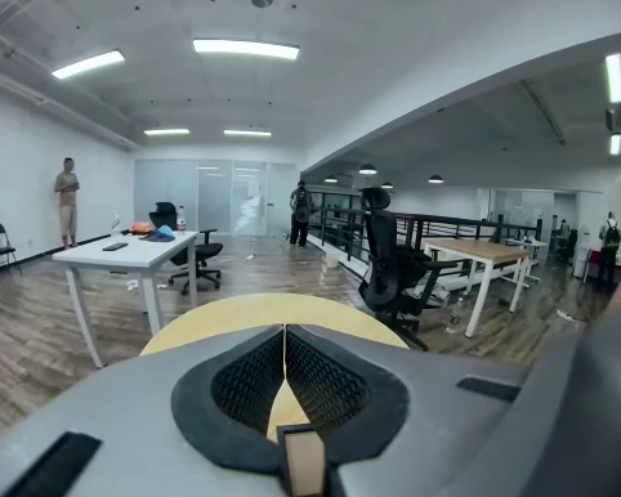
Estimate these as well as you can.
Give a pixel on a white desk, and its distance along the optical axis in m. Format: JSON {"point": [123, 256], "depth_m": 0.7}
